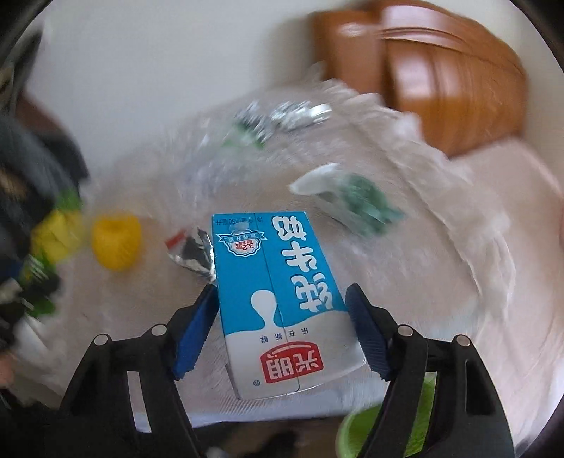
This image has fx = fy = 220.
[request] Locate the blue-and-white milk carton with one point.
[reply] (x=279, y=299)
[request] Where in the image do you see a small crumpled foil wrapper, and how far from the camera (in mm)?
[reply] (x=192, y=255), 188 mm
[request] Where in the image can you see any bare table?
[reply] No bare table visible.
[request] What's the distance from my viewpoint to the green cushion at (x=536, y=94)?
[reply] Green cushion not visible.
